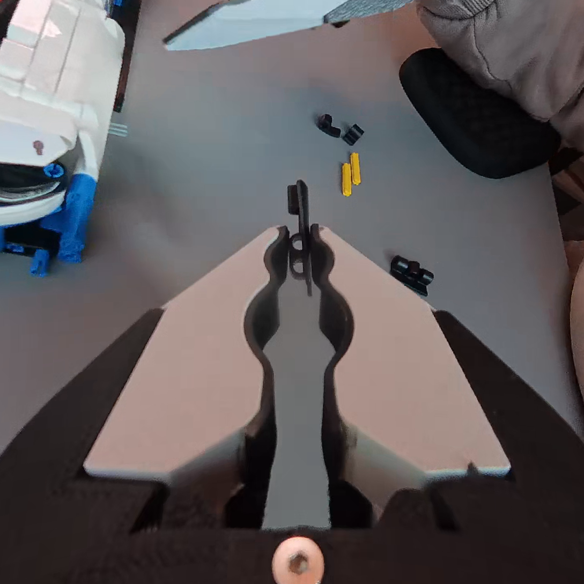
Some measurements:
(1) distance point (524,169) and point (508,492)
Answer in m. A rough figure will do. Tell me briefly.
Solution: Roughly 0.37 metres in a straight line.
(2) Let me check the distance from point (287,65) to point (173,465). Answer in m. A rough figure will do. Tell me briefly.
Solution: The distance is about 0.27 metres.
(3) depth of point (524,169) relative to point (361,462), how much more
Answer in m. A rough figure will do. Tell me briefly.
Solution: About 0.29 metres.
(4) In three-dimensional space, how far apart are point (486,273) and point (361,462) (m)? A rough figure will do. Tell me briefly.
Solution: I'd say 0.24 metres.
(5) In this picture, how far from the camera is point (287,65) (m)? A rough figure will do. Tell me briefly.
Solution: Point (287,65) sits about 0.27 metres away.
